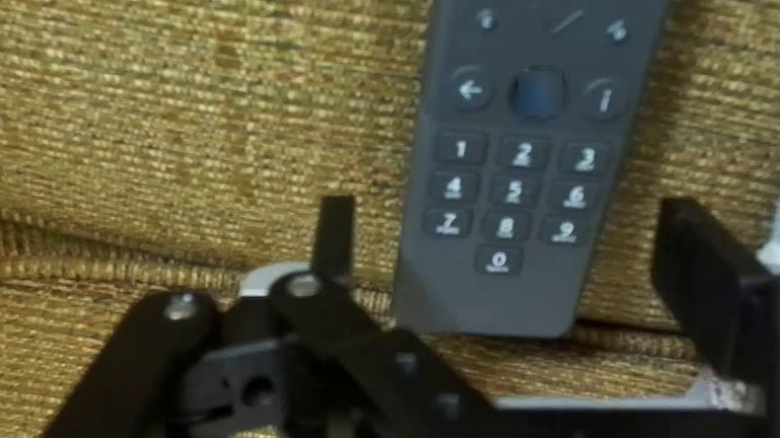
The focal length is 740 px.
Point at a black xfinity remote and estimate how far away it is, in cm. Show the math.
Pixel: (538, 58)
Edges: (428, 40), (646, 71)
Size in pixels = sqrt((646 - 428)^2 + (71 - 40)^2) = 220 px
Real size: about 4.3 cm
Distance = focal length * real size / size in pixels = 740 * 4.3 / 220 = 14.5 cm
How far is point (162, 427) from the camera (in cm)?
9.1
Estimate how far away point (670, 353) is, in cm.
21.1
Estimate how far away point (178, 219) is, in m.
0.20
